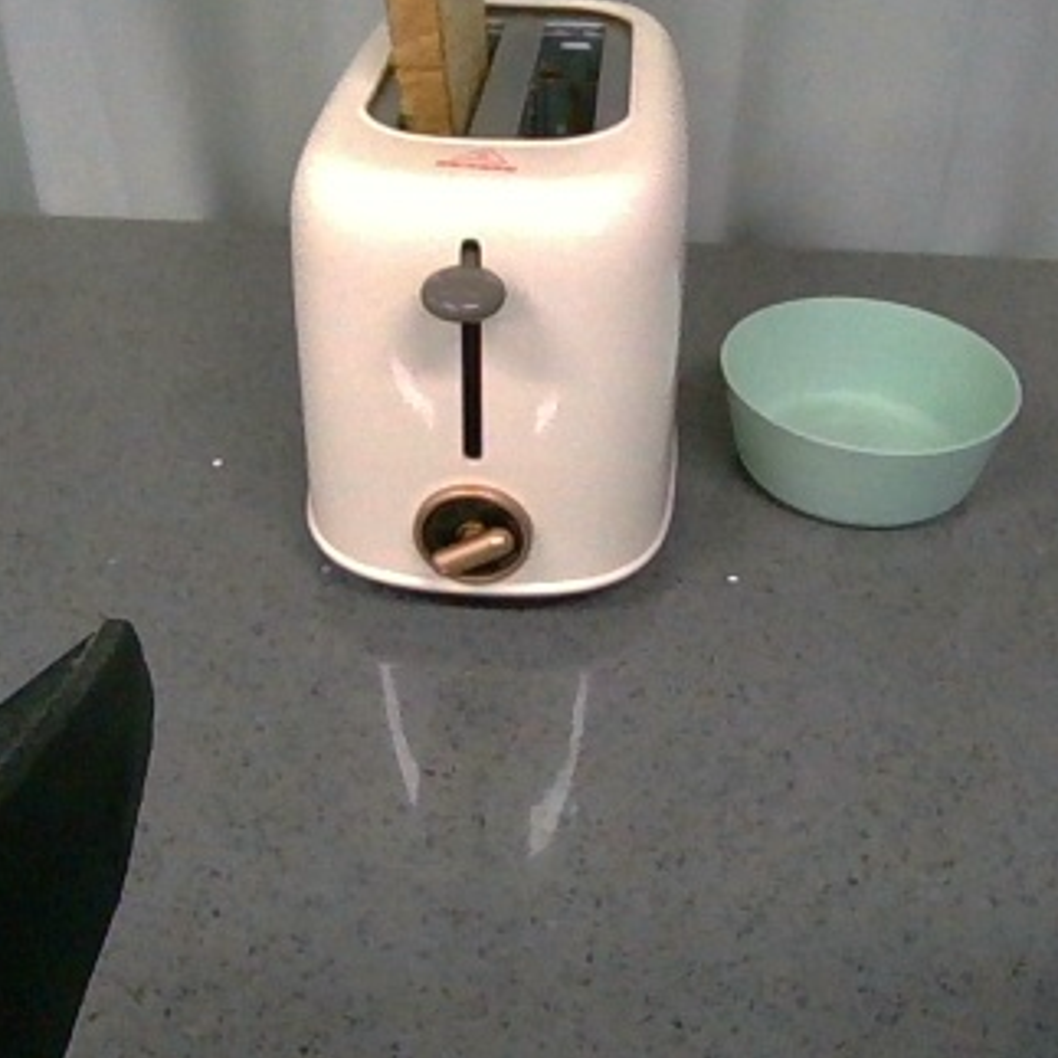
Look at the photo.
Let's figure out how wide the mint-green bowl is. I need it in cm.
about 11.1 centimetres
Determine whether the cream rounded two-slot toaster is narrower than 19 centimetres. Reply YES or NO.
YES
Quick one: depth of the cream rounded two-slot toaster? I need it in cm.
about 37.4 centimetres
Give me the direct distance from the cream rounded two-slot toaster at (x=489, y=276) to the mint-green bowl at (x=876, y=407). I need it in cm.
about 25.5 centimetres
